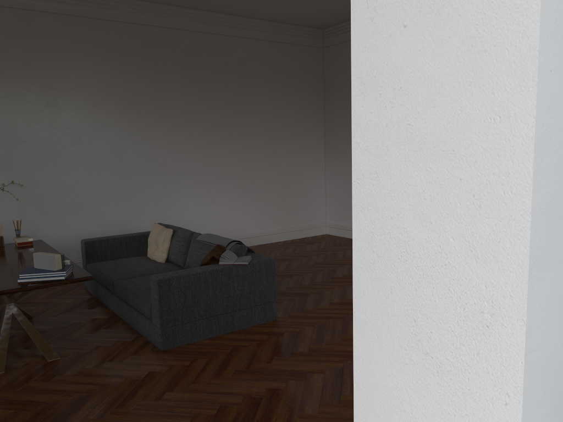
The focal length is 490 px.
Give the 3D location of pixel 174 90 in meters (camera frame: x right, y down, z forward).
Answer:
(-1.70, -2.09, 7.77)

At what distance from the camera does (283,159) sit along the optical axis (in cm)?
914

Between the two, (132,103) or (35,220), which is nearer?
(35,220)

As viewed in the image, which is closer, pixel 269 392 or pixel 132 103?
pixel 269 392

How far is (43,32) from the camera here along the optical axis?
661 cm

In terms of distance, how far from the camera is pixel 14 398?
3499mm

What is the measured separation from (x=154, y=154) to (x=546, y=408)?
7104mm

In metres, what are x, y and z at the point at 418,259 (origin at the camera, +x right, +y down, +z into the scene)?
(0.20, 0.06, 0.71)

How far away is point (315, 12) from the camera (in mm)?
8209

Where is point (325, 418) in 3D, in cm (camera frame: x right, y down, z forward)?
(28, 126, 311)

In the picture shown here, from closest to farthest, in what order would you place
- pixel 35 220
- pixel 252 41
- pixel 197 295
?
pixel 197 295 < pixel 35 220 < pixel 252 41

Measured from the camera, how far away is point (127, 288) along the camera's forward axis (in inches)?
195

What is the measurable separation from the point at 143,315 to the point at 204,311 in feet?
2.03

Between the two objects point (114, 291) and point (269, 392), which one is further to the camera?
point (114, 291)

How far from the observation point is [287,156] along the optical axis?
920 cm

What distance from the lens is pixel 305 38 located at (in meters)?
9.12

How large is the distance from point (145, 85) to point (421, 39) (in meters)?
7.43

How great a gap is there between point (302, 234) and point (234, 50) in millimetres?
3629

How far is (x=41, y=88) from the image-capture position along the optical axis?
666 centimetres

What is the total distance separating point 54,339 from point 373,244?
4.59 metres

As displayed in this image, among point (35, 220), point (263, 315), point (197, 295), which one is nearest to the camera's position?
point (197, 295)

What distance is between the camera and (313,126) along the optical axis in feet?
31.1

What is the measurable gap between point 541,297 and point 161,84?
7.28 metres
